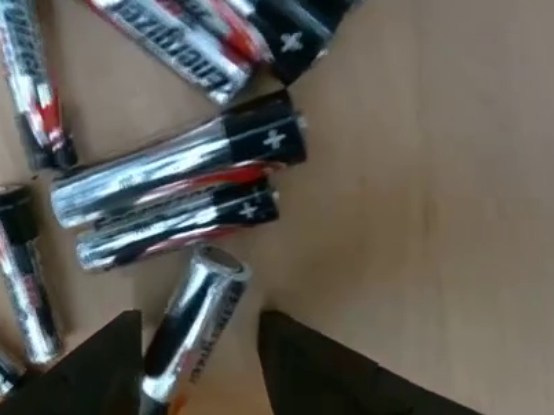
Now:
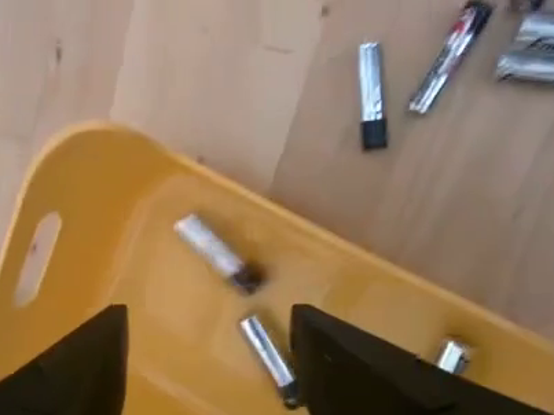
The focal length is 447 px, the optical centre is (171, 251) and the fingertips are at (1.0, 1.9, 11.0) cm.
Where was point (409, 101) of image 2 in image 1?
[26, 353]
